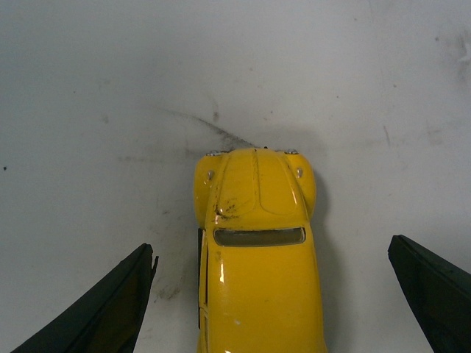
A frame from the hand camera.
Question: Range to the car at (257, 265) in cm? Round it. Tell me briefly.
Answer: 9cm or so.

